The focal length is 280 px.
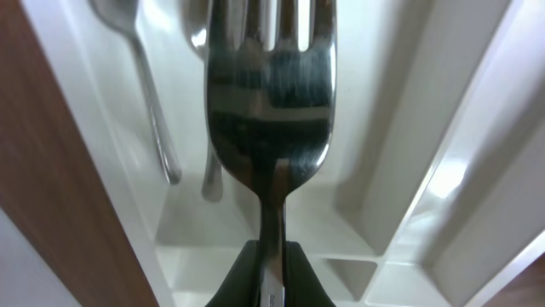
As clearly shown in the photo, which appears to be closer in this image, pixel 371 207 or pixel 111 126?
pixel 111 126

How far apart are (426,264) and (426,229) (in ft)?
0.197

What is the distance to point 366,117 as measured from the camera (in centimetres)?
20.6

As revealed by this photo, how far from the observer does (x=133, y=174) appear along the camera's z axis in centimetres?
20.0

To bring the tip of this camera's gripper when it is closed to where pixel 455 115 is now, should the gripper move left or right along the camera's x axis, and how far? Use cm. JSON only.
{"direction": "right", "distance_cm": 10.4}

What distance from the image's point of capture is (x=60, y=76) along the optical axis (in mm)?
150

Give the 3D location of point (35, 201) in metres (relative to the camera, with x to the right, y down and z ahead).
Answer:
(-0.249, 0.052, 0.290)

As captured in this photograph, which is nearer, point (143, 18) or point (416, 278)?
point (143, 18)

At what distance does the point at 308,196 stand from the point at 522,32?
0.612ft

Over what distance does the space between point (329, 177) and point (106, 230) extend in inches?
10.16

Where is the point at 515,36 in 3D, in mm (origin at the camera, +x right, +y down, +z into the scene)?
(149, -70, 166)

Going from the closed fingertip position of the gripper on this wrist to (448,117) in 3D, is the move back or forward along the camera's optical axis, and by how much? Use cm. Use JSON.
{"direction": "forward", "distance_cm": 6.4}

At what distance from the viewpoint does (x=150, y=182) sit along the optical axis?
222 mm

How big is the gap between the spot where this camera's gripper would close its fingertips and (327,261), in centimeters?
24.0

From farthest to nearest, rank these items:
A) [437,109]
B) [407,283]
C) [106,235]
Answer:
[106,235], [407,283], [437,109]

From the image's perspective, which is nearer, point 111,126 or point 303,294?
point 303,294

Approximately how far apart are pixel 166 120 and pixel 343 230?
18.1cm

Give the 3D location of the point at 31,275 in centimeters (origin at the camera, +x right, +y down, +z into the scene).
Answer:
(-30.1, 15.4, 34.5)

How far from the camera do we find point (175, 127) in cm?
22.2

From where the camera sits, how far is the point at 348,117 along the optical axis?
8.13 inches

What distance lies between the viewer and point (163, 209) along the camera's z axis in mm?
245

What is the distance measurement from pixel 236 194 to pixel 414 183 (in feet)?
0.489

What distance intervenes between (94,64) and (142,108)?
0.167ft

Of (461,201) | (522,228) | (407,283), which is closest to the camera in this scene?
(522,228)

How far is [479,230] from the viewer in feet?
0.818

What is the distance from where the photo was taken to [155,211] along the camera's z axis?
0.770 ft

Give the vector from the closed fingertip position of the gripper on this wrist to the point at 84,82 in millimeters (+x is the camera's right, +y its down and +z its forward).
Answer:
(-102, -74, 57)
